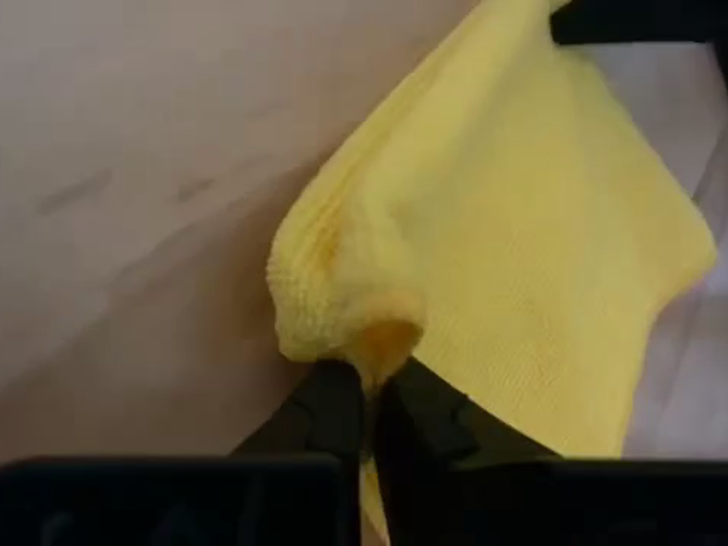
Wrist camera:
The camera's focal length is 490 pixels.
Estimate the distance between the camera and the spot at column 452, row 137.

12.5 cm

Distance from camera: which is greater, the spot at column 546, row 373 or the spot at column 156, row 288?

the spot at column 546, row 373

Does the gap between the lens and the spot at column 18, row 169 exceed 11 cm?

nope

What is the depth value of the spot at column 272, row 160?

8.5 cm

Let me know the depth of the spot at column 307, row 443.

6.0 cm

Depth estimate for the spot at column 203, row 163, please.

7.6 cm

